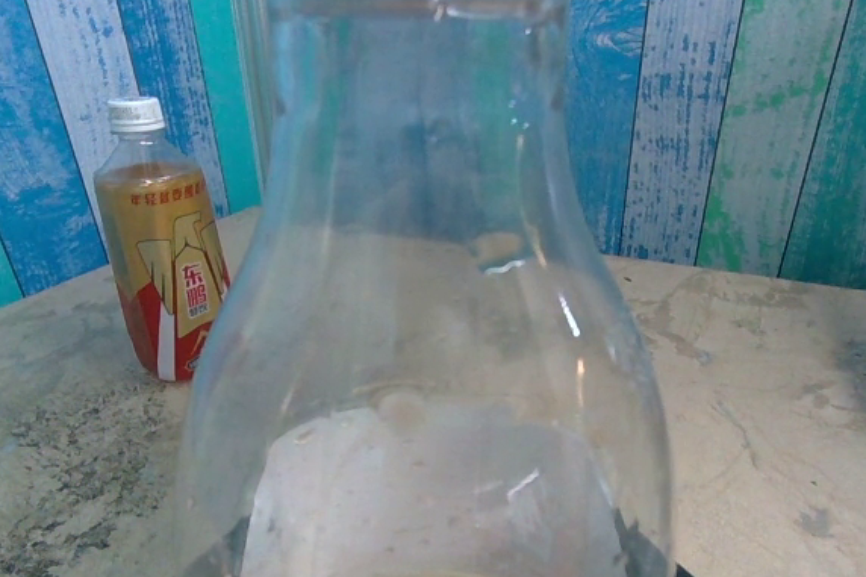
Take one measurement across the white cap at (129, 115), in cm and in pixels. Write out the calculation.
Actual size: about 2.9 cm
Endpoints: (110, 117), (161, 112)
Size in the image = sqrt((161 - 110)^2 + (117 - 112)^2) = 51 px
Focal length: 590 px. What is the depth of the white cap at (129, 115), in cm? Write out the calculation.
Distance from the camera = focal length * actual size / size in the image = 590 * 2.9 / 51 = 33.5 cm
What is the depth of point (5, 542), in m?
0.289
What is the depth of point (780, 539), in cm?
28.0
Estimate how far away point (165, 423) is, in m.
0.374
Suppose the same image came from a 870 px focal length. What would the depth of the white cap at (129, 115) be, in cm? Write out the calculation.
Distance from the camera = focal length * actual size / size in the image = 870 * 2.9 / 51 = 49.5 cm
